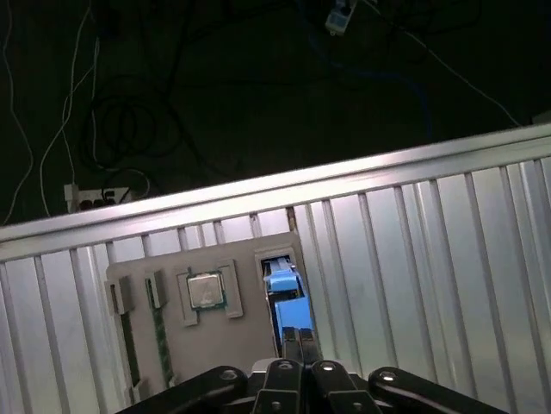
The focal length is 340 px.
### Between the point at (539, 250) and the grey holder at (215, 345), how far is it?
The grey holder at (215, 345) and the point at (539, 250) sit about 36.7 cm from each other.

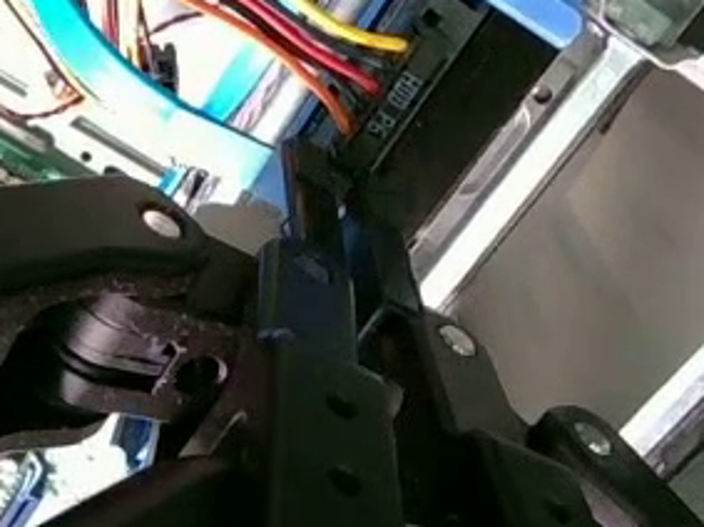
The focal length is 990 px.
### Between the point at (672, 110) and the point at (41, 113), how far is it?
The point at (41, 113) and the point at (672, 110) sit about 18.2 cm from each other.

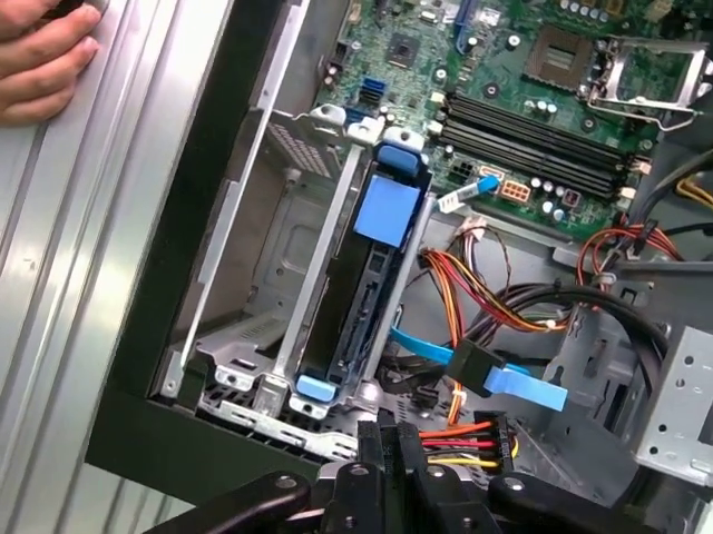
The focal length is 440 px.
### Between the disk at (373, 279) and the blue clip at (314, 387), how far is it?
The blue clip at (314, 387) and the disk at (373, 279) sit about 5.3 cm from each other.

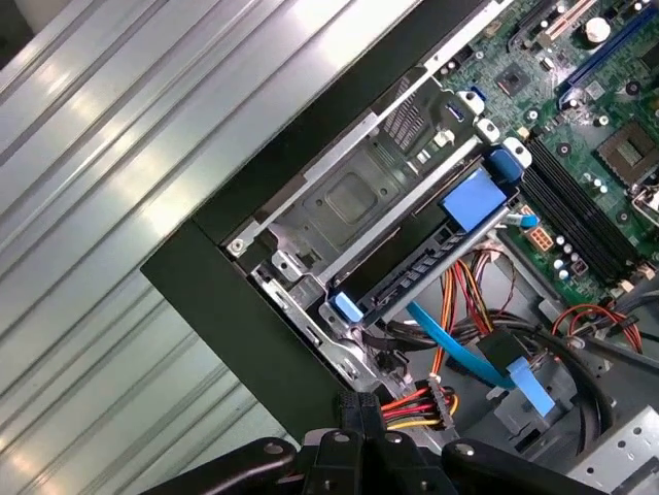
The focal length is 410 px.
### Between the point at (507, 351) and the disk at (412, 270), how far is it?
The disk at (412, 270) and the point at (507, 351) sit about 6.7 cm from each other.

